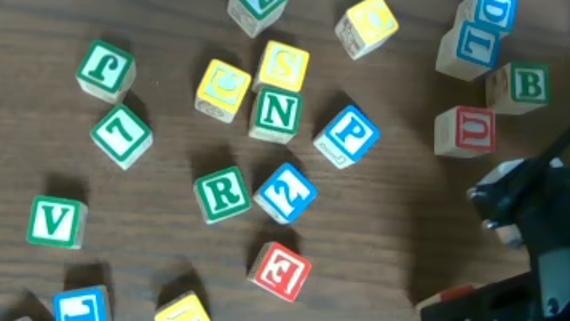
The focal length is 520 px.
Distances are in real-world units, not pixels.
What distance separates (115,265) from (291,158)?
5.79 inches

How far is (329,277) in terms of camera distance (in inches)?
14.83

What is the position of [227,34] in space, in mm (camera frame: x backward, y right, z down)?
(-392, -44, -94)

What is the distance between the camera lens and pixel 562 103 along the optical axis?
444mm

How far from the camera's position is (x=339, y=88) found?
1.325 ft

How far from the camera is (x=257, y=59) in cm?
39.4

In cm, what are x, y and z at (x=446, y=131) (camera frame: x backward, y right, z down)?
(-39.8, 11.6, -2.0)

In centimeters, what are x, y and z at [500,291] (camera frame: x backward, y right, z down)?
(-28.2, 11.1, 6.9)

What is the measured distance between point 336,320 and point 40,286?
208 mm

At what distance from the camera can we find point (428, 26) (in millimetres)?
430

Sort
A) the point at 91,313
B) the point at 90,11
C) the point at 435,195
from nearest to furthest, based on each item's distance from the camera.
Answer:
the point at 91,313, the point at 90,11, the point at 435,195

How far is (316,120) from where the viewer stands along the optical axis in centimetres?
39.5

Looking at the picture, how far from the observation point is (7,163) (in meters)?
0.340

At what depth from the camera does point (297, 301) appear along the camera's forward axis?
1.209 ft

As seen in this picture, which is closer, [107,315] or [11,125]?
[107,315]

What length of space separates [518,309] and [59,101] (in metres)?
0.310

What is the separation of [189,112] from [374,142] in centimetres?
14.0

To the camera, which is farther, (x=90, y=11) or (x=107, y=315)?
(x=90, y=11)

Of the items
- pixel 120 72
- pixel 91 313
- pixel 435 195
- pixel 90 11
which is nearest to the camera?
pixel 91 313

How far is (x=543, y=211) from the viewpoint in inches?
10.55

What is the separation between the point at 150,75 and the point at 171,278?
0.482 feet

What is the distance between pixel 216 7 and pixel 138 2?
5.8cm

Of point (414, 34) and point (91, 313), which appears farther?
point (414, 34)
